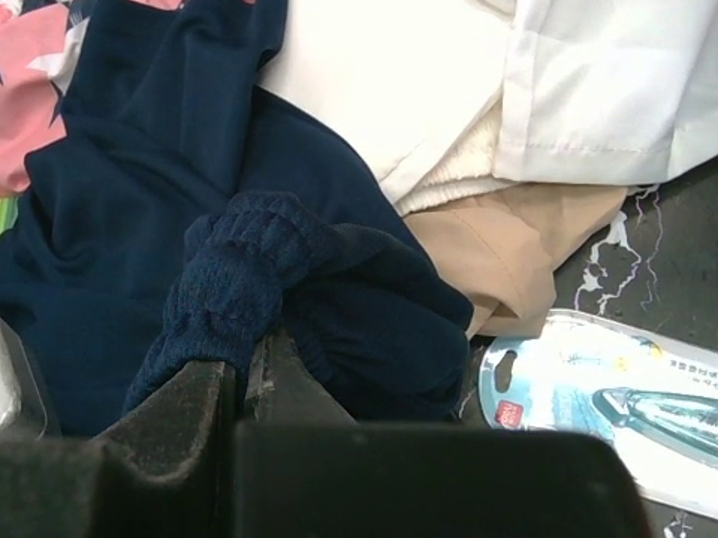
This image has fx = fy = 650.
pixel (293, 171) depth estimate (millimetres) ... 310
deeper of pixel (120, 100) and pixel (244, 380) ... pixel (120, 100)
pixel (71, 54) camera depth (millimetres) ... 414
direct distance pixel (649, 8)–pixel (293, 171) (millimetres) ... 188
